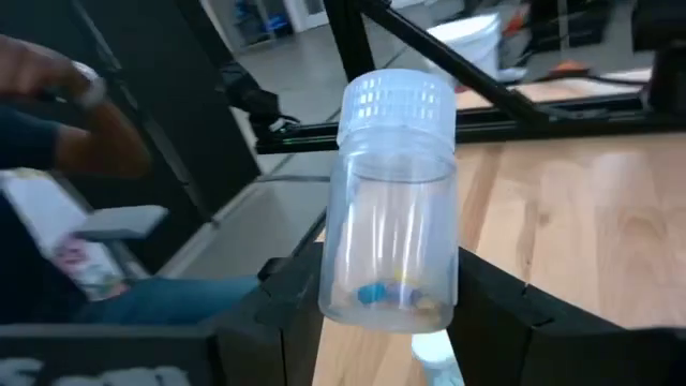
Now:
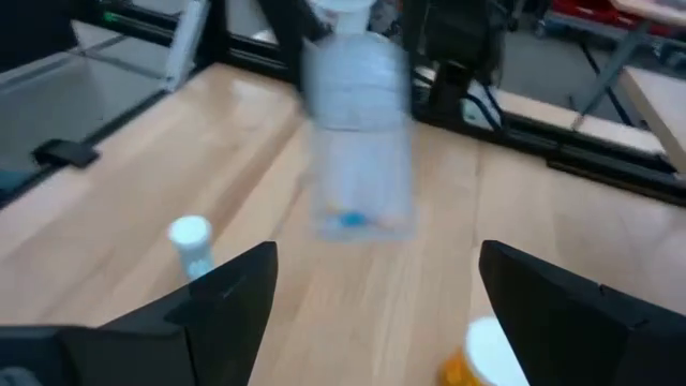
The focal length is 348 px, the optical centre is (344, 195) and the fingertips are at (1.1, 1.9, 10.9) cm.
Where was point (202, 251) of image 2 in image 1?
[448, 367]
